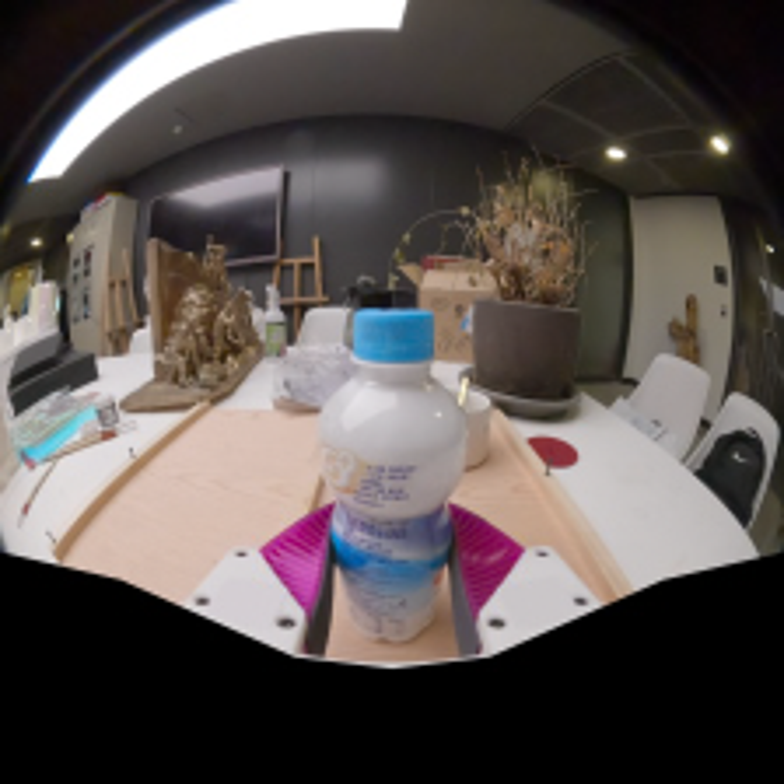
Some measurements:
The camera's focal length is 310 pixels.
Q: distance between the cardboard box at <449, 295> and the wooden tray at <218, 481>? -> About 75.5 cm.
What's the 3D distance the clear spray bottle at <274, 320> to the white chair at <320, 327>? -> approx 106.4 cm
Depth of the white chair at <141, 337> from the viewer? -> The white chair at <141, 337> sits about 144.5 cm away.
